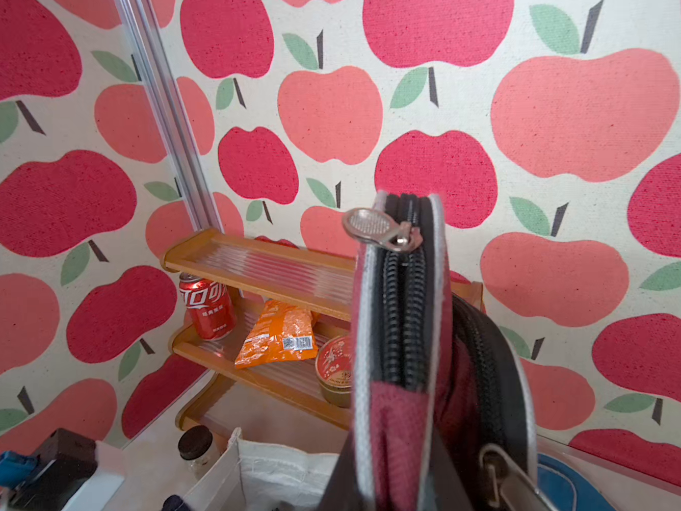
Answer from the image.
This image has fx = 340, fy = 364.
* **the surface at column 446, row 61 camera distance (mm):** 411
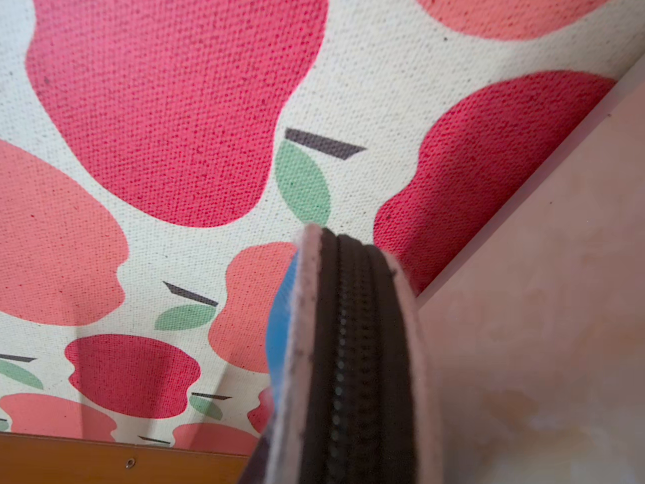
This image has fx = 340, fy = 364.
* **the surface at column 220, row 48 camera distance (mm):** 161
